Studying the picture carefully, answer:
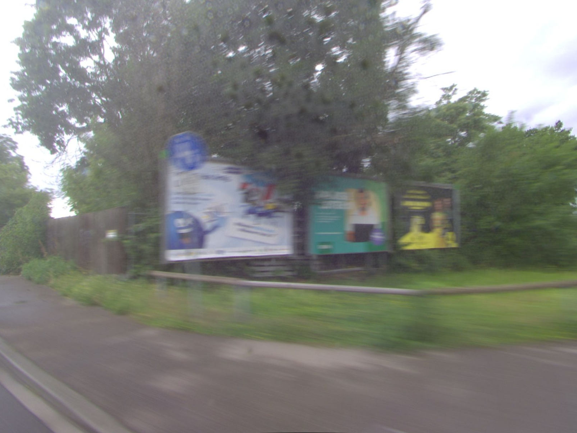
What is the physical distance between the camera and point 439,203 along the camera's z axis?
581 inches

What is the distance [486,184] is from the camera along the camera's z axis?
51.3 feet

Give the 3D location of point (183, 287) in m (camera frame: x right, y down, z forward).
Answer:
(-2.54, 1.66, 8.69)

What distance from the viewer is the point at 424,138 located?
939cm

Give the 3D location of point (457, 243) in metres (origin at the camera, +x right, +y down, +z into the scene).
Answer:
(7.42, 1.13, 15.26)

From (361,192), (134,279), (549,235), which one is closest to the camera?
(134,279)

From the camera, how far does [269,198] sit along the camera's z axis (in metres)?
10.4

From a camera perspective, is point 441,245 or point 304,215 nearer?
point 304,215

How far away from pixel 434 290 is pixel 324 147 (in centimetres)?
499

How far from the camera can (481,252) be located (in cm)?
1458

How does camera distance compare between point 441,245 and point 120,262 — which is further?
point 441,245

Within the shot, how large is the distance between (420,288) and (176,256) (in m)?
6.14

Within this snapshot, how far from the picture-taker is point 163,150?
8.79 meters

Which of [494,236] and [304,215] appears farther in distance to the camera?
[494,236]

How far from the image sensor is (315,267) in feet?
38.6

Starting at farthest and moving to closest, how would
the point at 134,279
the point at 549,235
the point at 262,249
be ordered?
the point at 549,235, the point at 262,249, the point at 134,279

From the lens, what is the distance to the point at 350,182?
12168 millimetres

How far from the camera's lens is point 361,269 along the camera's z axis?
41.9 ft

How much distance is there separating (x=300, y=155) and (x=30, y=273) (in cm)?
952

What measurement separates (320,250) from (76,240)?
7.69 m

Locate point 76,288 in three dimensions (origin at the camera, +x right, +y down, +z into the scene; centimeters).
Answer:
(-462, 152, 789)

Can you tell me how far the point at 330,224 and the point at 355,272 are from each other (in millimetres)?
2214

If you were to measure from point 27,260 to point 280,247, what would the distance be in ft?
30.7
